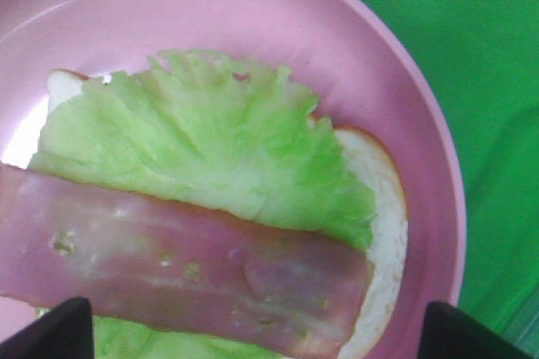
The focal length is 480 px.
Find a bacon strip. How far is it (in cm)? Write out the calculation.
Location: (165, 264)
Edges: (158, 328), (185, 204)
Size in pixels = sqrt((185 - 158)^2 + (328 - 204)^2) = 127 px
True size: about 4.2 cm
Distance = focal length * true size / size in pixels = 480 * 4.2 / 127 = 15.9 cm
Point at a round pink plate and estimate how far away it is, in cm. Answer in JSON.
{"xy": [339, 50], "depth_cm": 16.9}
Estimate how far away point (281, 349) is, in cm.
16.5
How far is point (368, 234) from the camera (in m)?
0.170
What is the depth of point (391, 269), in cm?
17.5
